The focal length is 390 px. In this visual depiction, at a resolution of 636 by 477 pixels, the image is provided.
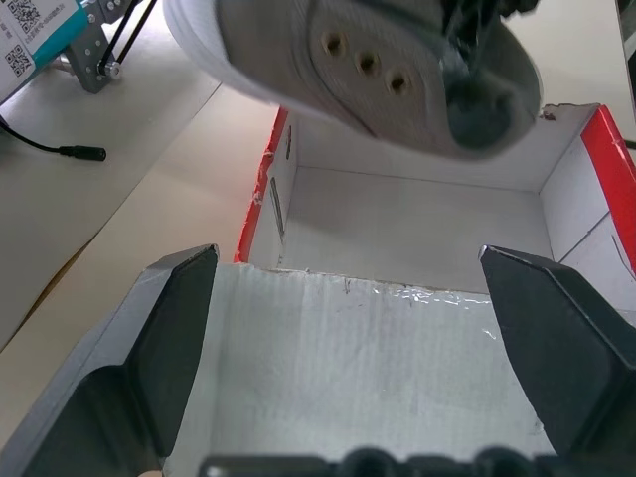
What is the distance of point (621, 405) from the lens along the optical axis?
0.060 metres

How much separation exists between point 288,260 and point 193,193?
0.097 m

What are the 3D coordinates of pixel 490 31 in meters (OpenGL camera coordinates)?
(0.049, 0.059, -0.109)

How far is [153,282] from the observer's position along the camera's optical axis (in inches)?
2.91

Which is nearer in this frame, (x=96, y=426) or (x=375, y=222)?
(x=96, y=426)

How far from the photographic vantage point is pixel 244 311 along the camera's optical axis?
0.136 meters

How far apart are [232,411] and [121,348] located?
0.084 metres

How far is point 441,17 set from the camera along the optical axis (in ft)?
0.324

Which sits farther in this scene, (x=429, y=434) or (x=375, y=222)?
(x=375, y=222)

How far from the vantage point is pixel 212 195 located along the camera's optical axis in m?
0.300

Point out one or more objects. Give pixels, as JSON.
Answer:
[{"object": "held shoe", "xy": [368, 69]}]

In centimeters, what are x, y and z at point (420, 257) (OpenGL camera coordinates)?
(7.2, -1.3, -27.2)

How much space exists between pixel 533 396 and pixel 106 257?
0.269 metres

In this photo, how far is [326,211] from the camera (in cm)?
29.2

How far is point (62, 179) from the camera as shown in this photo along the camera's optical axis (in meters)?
0.306

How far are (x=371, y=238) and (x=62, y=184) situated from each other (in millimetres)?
243

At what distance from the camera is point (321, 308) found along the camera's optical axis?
0.132 metres

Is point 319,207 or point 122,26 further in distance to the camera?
point 122,26
